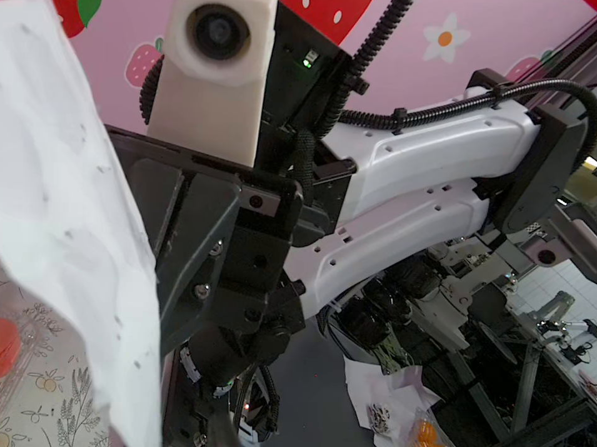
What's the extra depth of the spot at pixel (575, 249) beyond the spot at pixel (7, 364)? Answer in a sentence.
The spot at pixel (575, 249) is 44.9 cm farther back.
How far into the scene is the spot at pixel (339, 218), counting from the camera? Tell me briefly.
About 32.5 cm.
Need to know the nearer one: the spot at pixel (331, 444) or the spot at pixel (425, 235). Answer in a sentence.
The spot at pixel (425, 235) is in front.
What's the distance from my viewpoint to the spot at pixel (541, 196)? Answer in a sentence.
It's about 46.1 cm away.
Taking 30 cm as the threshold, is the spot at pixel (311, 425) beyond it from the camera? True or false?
True
